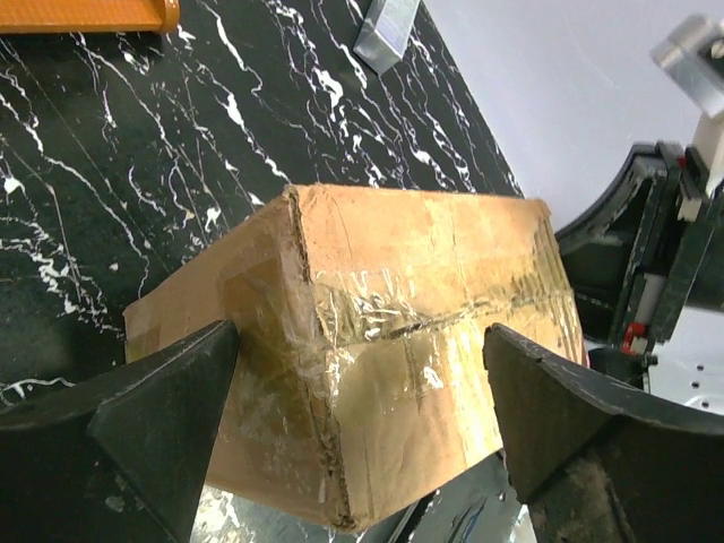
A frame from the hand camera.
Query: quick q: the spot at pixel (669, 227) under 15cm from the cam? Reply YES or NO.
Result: NO.
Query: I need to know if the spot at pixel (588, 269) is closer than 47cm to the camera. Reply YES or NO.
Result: YES.
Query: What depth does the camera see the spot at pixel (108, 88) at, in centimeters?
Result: ~31.5cm.
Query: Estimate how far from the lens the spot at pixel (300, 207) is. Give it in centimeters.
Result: ~12.9cm.
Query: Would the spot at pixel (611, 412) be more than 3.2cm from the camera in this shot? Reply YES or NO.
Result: YES.
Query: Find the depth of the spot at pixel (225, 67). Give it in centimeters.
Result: ~38.3cm.
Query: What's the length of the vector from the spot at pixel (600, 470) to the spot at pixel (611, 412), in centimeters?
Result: ~1.1cm.
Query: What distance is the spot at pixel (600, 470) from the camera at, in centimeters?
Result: ~7.7cm.
